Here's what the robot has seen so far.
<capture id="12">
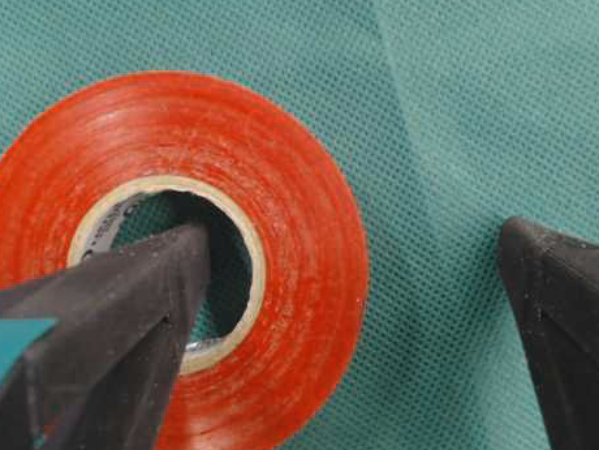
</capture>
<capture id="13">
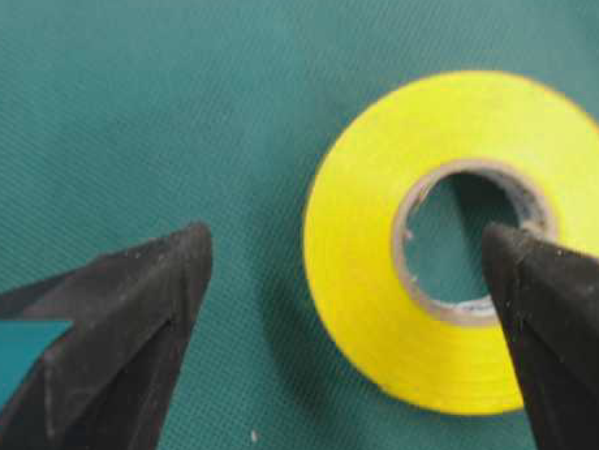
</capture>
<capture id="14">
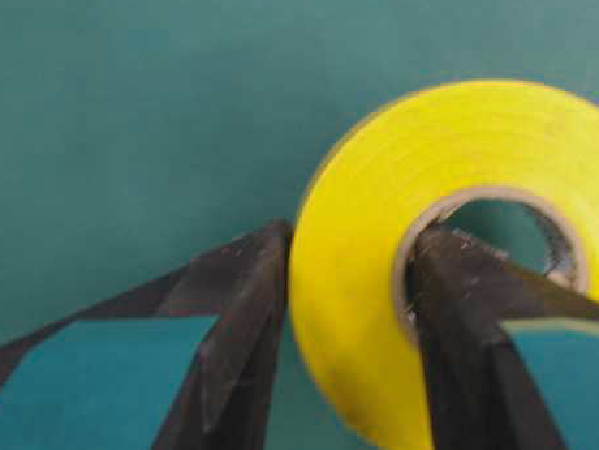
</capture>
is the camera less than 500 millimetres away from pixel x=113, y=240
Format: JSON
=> {"value": true}
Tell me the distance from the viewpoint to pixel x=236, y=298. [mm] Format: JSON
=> {"value_mm": 112}
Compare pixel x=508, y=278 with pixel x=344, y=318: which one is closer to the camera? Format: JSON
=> {"value": "pixel x=508, y=278"}
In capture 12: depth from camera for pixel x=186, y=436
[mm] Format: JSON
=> {"value_mm": 146}
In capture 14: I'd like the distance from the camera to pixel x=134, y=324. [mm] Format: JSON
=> {"value_mm": 96}
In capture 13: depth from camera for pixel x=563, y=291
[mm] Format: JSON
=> {"value_mm": 122}
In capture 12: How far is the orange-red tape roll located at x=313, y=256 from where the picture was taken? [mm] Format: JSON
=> {"value_mm": 142}
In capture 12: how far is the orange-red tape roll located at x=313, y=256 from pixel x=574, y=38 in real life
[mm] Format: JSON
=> {"value_mm": 66}
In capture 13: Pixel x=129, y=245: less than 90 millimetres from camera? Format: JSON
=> {"value": false}
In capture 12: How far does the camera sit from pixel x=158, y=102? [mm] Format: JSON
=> {"value_mm": 143}
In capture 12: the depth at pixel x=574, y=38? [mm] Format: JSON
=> {"value_mm": 156}
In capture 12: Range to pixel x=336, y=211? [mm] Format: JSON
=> {"value_mm": 142}
